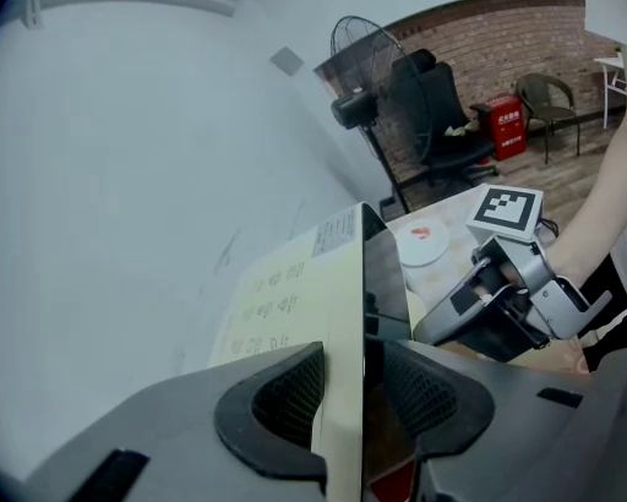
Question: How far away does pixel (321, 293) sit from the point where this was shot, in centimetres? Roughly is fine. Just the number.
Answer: 12

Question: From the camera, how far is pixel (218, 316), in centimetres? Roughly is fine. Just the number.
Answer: 36

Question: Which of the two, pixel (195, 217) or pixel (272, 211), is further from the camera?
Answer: pixel (272, 211)

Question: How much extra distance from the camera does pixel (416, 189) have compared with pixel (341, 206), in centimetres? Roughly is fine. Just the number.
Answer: 47

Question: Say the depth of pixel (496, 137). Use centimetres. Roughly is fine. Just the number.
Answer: 84

